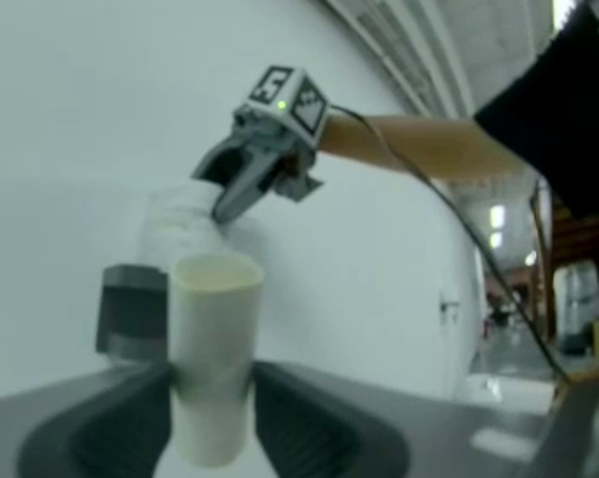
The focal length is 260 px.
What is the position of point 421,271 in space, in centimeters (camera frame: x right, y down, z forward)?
(58.5, 15.1, 128.6)

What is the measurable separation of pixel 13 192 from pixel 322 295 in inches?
22.17

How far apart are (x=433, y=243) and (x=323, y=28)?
1.32m

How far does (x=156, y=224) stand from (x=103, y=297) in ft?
0.36

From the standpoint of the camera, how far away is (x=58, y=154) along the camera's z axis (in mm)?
213

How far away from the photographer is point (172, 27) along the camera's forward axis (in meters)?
0.39

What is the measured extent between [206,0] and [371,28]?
4.413 ft

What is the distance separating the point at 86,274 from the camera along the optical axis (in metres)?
0.23

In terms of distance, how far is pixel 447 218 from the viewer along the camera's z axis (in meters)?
2.42

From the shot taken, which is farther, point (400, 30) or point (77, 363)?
point (400, 30)

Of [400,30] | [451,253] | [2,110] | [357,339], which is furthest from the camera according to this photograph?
[451,253]

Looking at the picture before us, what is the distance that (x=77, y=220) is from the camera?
226mm

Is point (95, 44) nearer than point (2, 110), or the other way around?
point (2, 110)

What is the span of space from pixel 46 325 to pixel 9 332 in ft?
0.13

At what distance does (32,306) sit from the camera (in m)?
0.17

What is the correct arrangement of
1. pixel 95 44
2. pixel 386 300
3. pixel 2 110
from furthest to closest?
pixel 386 300
pixel 95 44
pixel 2 110

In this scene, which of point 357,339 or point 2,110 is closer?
point 2,110

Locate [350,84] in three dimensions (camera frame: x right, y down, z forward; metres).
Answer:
(0.248, -0.655, 1.082)

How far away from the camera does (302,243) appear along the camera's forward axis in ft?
1.82

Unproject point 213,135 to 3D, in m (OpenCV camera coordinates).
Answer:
(-0.139, -0.181, 0.416)

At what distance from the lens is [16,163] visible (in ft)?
0.56

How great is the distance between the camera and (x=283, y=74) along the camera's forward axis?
26.8cm

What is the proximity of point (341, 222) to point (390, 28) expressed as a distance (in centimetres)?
152.6
